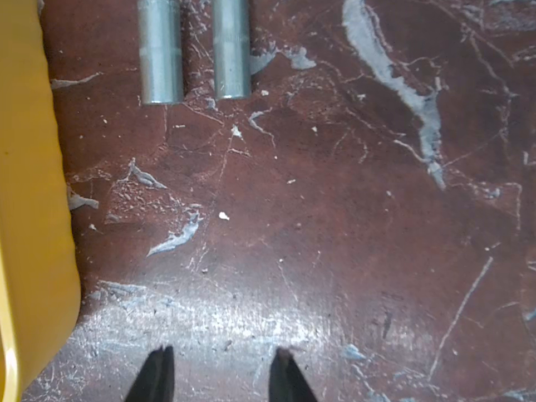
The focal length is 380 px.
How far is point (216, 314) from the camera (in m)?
0.198
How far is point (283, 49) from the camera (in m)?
0.176
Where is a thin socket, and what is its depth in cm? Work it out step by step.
Position in the image: (157, 5)
Opposite edges: (139, 49), (180, 47)
Size in the image = √((180 − 139)² + (49 − 47)²) = 41 px
True size ≈ 1.9 cm
Distance = focal length × true size / size in the image = 380 × 1.9 / 41 = 17.6 cm
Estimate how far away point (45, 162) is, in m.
0.186
